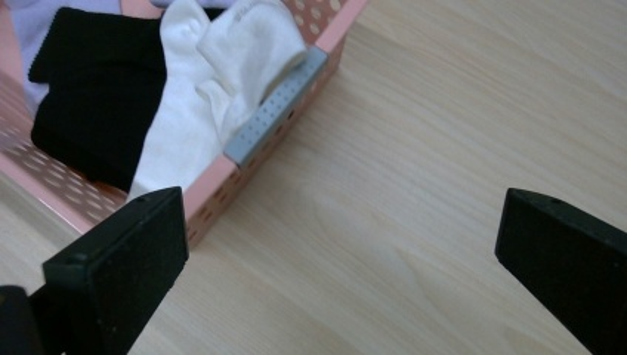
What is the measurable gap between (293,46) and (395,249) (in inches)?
5.86

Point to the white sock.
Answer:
[222,82]

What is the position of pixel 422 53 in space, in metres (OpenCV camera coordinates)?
(0.095, -0.107, 0.279)

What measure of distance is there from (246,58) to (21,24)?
0.707ft

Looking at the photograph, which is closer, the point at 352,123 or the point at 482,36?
the point at 352,123

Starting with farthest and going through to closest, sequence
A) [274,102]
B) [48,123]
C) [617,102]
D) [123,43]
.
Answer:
[617,102]
[123,43]
[48,123]
[274,102]

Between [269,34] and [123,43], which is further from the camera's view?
[123,43]

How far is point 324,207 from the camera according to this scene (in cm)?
23.3

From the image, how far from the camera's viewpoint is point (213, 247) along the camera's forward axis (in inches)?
8.73

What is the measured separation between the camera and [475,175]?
0.805 feet

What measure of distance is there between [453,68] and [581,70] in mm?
115

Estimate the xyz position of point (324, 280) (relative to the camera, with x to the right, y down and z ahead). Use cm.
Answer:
(0.8, 7.0, 21.8)

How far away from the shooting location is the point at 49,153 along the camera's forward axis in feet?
0.694

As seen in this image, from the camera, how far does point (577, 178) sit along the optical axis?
24.8 centimetres

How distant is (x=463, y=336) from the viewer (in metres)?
0.210

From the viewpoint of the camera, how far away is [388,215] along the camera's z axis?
0.233m

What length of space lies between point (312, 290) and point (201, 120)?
5.51 inches

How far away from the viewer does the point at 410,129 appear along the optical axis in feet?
0.838
